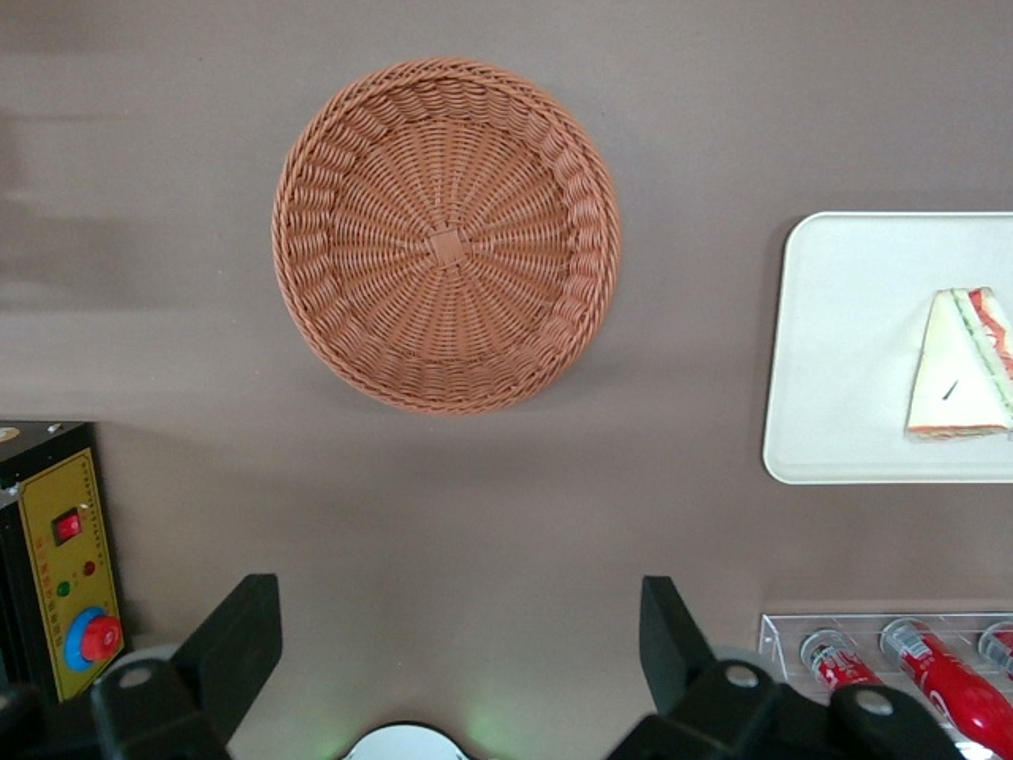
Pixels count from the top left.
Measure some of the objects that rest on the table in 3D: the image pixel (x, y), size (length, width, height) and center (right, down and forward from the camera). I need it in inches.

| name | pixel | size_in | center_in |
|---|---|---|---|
| round wicker basket | [445, 233] | [11.1, 11.0, 2.4] | [-2.0, -4.6, 21.4] |

